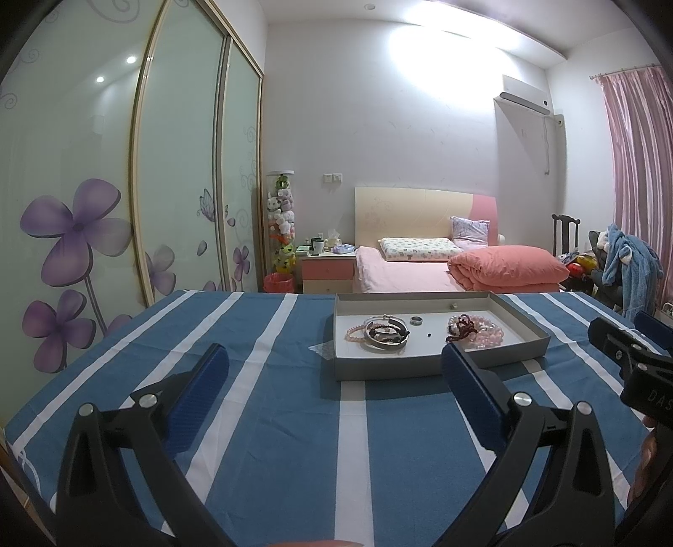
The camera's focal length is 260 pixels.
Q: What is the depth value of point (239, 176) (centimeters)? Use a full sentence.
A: The distance from the camera to point (239, 176) is 180.8 centimeters.
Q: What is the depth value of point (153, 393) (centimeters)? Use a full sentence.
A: The distance from the camera to point (153, 393) is 6.1 centimeters.
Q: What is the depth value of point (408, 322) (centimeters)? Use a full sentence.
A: The distance from the camera to point (408, 322) is 43.4 centimeters.
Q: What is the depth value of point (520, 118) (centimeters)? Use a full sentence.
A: The distance from the camera to point (520, 118) is 200.6 centimeters.
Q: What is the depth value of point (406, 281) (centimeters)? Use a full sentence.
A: The distance from the camera to point (406, 281) is 156.8 centimeters.
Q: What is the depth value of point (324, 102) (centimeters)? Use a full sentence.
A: The distance from the camera to point (324, 102) is 208.8 centimeters.
